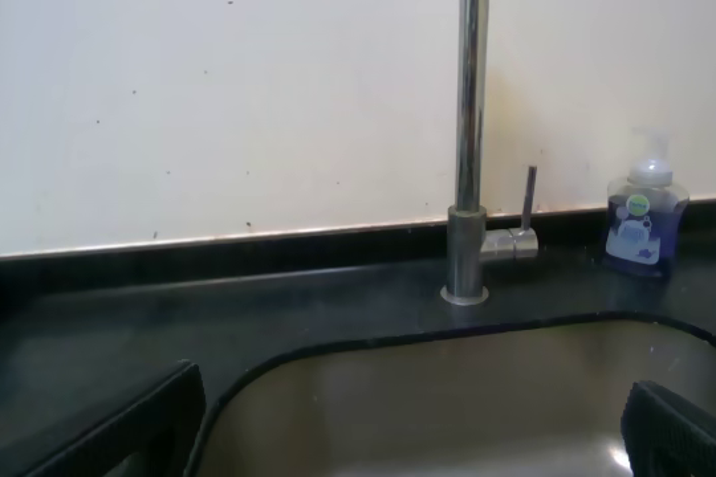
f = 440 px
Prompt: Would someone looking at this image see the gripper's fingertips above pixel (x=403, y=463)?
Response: Yes.

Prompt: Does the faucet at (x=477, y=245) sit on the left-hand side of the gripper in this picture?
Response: no

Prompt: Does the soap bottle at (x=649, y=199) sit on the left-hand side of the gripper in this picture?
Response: no

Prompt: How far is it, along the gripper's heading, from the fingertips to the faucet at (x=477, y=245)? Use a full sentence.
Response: Along where the gripper points, the separation between its tips and the faucet at (x=477, y=245) is 11.4in.

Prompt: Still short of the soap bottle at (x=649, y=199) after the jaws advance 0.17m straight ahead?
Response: yes

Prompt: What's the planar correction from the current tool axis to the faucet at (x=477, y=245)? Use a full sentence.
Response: The in-plane displacement from the gripper axis to the faucet at (x=477, y=245) amounts to 2.2in right and 4.7in down.

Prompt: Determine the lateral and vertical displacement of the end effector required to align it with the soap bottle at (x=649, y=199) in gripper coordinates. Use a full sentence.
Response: The in-plane displacement from the gripper axis to the soap bottle at (x=649, y=199) amounts to 9.5in right and 3.9in down.

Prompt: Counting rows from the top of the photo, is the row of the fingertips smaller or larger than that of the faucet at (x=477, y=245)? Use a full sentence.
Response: The row number is larger for the fingertips.

